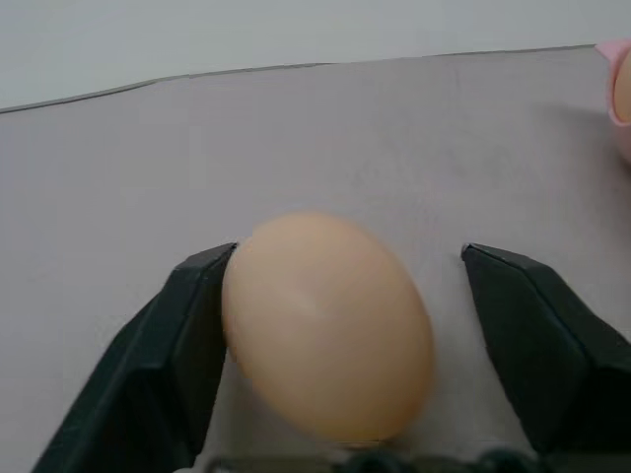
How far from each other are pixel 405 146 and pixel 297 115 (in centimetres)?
4.2

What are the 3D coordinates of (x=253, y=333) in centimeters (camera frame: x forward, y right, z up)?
(6.8, -1.1, -1.7)

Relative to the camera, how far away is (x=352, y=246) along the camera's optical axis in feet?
0.253

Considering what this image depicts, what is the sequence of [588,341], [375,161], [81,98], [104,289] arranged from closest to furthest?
1. [588,341]
2. [104,289]
3. [375,161]
4. [81,98]

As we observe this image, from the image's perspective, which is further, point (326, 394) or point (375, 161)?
point (375, 161)

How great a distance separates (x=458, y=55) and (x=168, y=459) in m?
0.173

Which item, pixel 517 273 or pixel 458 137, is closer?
pixel 517 273

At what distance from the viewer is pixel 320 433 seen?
0.068 metres

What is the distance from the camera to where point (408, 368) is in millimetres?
68

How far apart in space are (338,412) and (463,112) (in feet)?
0.384

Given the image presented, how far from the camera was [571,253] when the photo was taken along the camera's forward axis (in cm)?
9.9

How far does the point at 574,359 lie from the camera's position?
0.198 feet

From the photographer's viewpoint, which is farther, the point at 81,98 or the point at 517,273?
the point at 81,98

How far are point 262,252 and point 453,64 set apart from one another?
0.427 feet

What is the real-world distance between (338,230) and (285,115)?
79 millimetres

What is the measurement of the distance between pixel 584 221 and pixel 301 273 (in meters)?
0.086

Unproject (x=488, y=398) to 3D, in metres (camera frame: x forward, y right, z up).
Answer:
(0.081, 0.036, -0.033)

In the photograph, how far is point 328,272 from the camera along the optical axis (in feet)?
0.228

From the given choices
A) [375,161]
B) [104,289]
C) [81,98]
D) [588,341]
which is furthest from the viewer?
[81,98]

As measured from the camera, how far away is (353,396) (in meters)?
0.065

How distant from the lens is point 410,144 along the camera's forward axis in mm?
131

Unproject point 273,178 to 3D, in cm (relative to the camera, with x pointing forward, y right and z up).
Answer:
(12.5, -1.3, 1.9)

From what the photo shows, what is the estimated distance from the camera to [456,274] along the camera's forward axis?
0.099m
